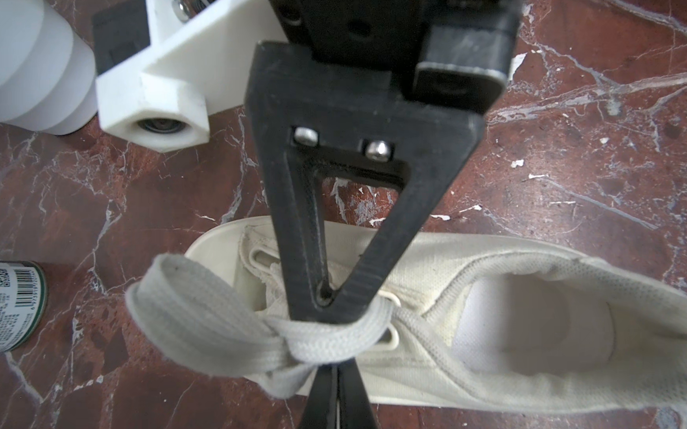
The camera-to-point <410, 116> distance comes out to seven centimetres.
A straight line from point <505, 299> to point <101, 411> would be thirty centimetres long.
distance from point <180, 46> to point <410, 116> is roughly eight centimetres
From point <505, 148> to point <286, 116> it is eighteen centimetres.
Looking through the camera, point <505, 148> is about nineteen centimetres away.
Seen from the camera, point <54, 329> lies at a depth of twenty-two centimetres.
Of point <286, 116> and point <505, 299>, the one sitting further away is point <505, 299>.
